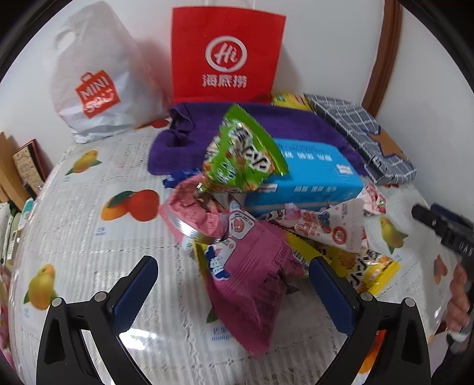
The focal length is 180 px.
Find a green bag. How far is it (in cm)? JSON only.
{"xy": [243, 154], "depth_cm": 13.7}
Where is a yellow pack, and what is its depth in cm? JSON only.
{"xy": [370, 272], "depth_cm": 11.4}
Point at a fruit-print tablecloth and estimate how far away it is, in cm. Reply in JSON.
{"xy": [89, 237], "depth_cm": 16.7}
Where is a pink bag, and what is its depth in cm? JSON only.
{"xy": [255, 284], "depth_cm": 10.2}
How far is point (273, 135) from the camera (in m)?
0.337
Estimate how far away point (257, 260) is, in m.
0.106
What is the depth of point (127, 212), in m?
0.196
